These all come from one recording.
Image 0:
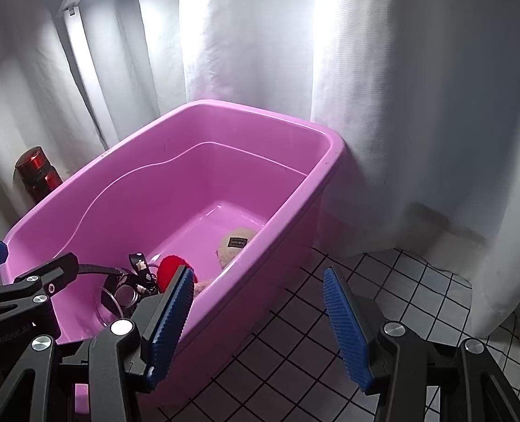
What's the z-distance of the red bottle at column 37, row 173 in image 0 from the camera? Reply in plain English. Its depth is about 0.379 meters.
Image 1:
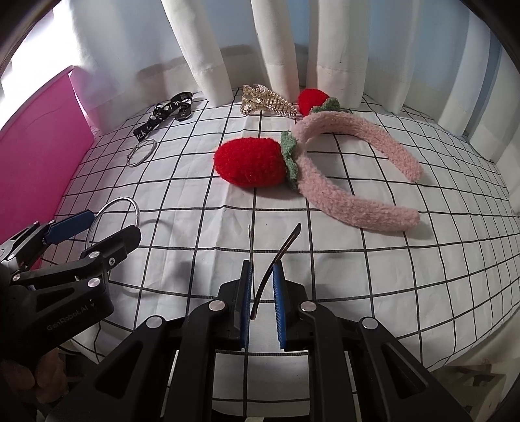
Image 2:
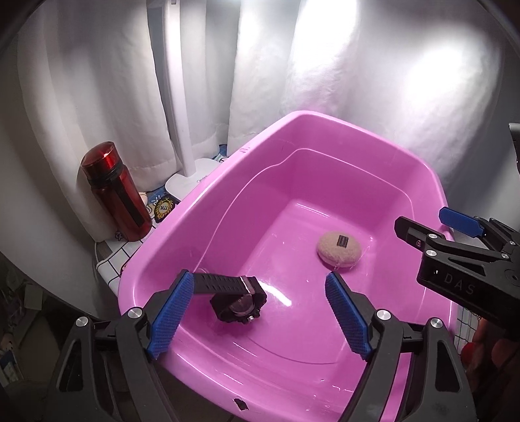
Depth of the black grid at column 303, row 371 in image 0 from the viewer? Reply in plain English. The black grid at column 303, row 371 in image 0 sits about 0.292 meters away.
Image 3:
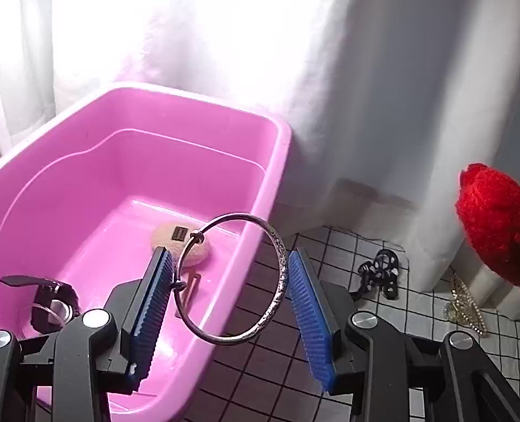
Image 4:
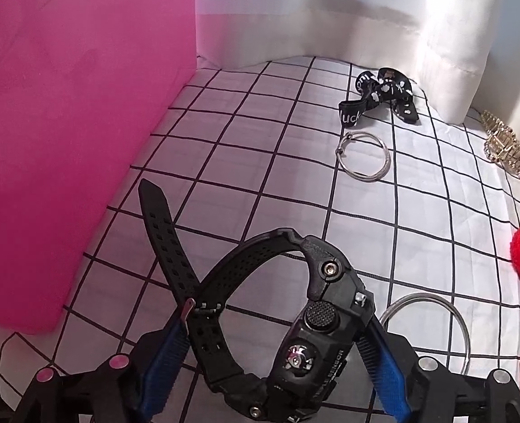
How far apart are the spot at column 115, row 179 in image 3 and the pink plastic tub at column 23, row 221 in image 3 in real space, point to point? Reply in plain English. 0.177 meters or so.
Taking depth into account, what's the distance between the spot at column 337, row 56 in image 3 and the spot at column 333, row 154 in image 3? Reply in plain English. Looks like 0.130 meters.
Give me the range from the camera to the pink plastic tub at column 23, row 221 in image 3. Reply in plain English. Looks like 0.285 meters.
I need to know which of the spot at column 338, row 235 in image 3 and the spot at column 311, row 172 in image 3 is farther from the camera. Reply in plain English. The spot at column 338, row 235 in image 3 sits farther back.
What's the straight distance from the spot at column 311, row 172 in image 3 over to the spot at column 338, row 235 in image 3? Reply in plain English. 0.147 meters
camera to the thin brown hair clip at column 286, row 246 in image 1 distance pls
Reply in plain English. The thin brown hair clip at column 286, row 246 in image 1 sits about 0.140 meters away.
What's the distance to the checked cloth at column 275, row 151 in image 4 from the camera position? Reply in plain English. Around 0.205 meters.
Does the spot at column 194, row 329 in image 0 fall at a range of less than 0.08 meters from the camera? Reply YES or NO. NO
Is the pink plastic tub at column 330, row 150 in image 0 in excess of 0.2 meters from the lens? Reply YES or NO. YES
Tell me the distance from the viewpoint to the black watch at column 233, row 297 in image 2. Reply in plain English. I'd say 0.188 meters.
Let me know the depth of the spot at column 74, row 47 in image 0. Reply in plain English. About 0.345 meters from the camera.
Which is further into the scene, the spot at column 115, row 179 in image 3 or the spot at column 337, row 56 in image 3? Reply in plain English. The spot at column 115, row 179 in image 3, by depth.
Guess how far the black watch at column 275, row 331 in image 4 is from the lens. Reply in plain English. Depth: 0.134 meters.
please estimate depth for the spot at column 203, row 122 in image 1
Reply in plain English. Roughly 0.252 meters from the viewpoint.
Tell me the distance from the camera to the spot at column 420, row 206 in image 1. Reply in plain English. The camera is 0.162 meters from the spot at column 420, row 206 in image 1.
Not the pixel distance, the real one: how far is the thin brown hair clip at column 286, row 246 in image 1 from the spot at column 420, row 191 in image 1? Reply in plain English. My estimate is 0.175 meters.
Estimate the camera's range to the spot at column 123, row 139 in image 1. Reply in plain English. About 0.264 meters.
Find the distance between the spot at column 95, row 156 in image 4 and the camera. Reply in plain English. That's 0.147 meters.
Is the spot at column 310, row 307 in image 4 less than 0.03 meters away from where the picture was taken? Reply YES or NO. NO
